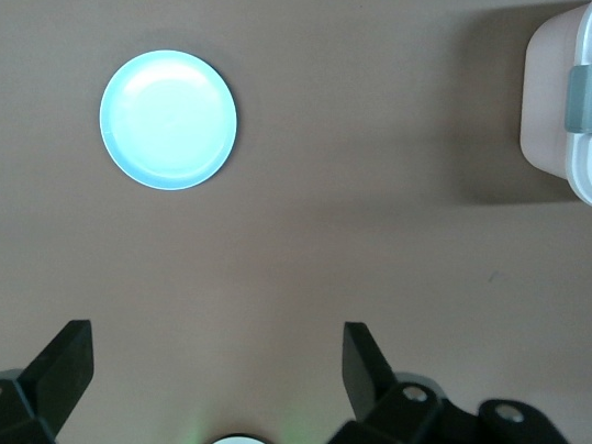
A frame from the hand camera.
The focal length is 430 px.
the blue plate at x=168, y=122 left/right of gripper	left
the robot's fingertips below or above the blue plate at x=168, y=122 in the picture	below
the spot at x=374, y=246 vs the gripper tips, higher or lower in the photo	higher
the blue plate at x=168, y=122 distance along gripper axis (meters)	0.425
